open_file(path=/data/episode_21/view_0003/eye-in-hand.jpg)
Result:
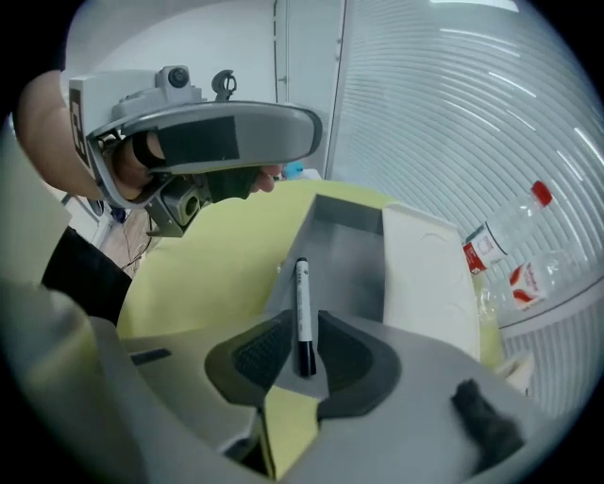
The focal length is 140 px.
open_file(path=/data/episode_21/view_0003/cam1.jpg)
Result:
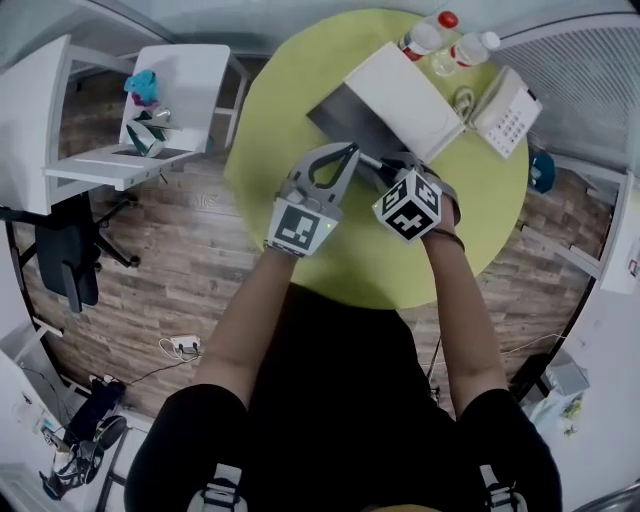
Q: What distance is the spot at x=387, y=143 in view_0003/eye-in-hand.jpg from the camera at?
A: 0.431 m
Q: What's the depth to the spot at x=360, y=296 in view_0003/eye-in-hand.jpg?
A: 0.191 m
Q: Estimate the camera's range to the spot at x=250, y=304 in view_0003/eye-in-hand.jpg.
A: 0.191 m
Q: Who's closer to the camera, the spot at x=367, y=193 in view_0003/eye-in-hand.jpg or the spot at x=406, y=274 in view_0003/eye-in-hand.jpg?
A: the spot at x=406, y=274 in view_0003/eye-in-hand.jpg
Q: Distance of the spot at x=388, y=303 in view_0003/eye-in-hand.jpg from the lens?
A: 0.123 m
